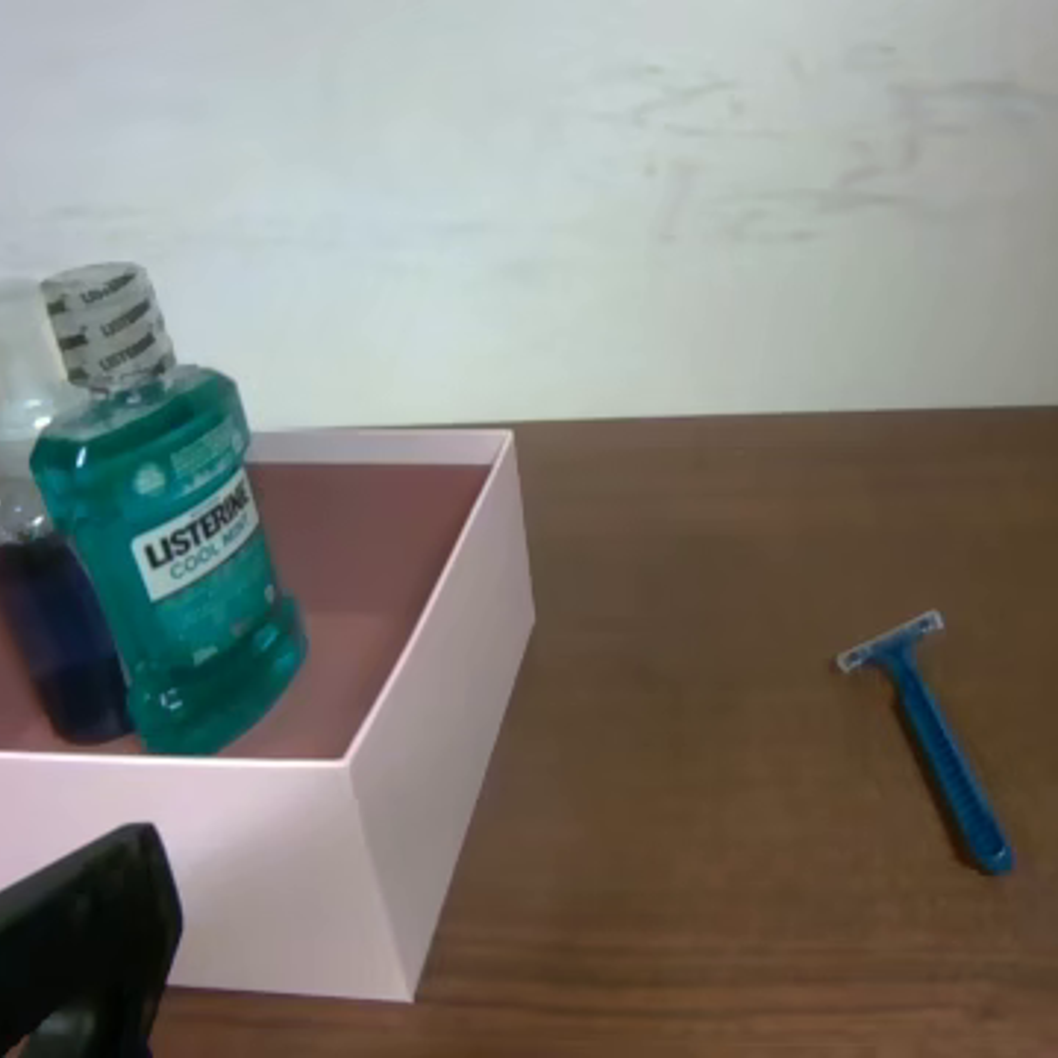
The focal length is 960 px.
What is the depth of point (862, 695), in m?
0.38
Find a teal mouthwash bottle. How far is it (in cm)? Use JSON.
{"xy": [142, 471], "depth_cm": 30.1}
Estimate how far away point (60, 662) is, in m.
0.34
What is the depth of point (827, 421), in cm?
61.2
